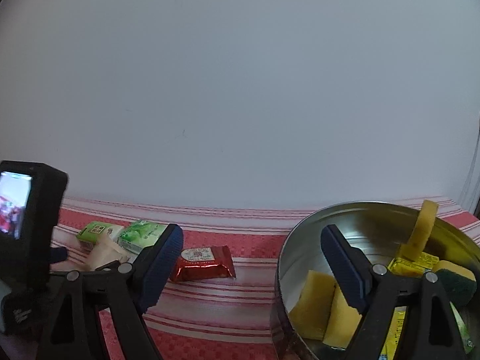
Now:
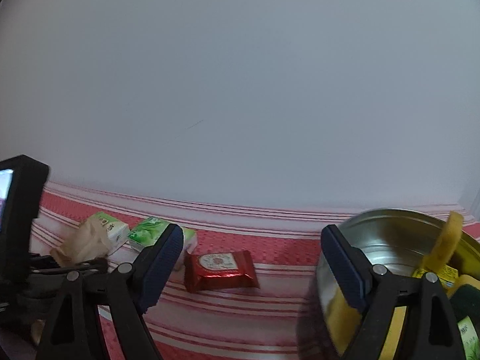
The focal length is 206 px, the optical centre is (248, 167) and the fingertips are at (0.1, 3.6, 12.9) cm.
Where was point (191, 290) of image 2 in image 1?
[174, 281]
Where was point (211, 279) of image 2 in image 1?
[191, 269]
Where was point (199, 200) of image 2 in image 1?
[185, 205]
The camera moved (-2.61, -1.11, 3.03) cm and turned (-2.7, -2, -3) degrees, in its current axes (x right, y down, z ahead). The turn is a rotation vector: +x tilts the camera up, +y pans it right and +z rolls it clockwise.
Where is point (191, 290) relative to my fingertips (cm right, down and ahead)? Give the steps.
In image 1: (174, 281)
Lens distortion: significant, but it mostly cancels in the depth
Without the rotation = (174, 281) rotated by (2.7, 2, 3) degrees = (178, 264)
Disparity in y = 264 - 290 = -26 px
Pixels from centre = 264 - 167 = 97 px
Depth = (focal length · move down - pixels from centre · move ahead) / disparity = (206 · (-1.11) - 97 · 3.03) / (-26) = (-228.66 - 293.91) / (-26) = -522.57 / (-26) = 20.1 cm
Right of the camera ≈ -6.6 cm
Down from the camera ≈ 14.2 cm
From the fingertips = (right, down, depth) - fingertips = (-6.6, 14.2, 20.1) - (0.1, 3.6, 12.9) = (-6.7, 10.6, 7.2) cm
Would the fingertips close on that exact spot? no
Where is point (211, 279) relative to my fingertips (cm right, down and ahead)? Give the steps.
In image 1: (191, 269)
Lens distortion: significant, but it mostly cancels in the depth
Without the rotation = (191, 269) rotated by (2.7, 2, 3) degrees = (195, 253)
Disparity in y = 253 - 279 = -26 px
Pixels from centre = 253 - 167 = 86 px
Depth = (focal length · move down - pixels from centre · move ahead) / disparity = (206 · (-1.11) - 86 · 3.03) / (-26) = (-228.66 - 260.58) / (-26) = -489.24 / (-26) = 18.8 cm
Right of the camera ≈ -3.8 cm
Down from the camera ≈ 11.6 cm
From the fingertips = (right, down, depth) - fingertips = (-3.8, 11.6, 18.8) - (0.1, 3.6, 12.9) = (-3.9, 8.0, 5.9) cm
Would the fingertips close on that exact spot? no
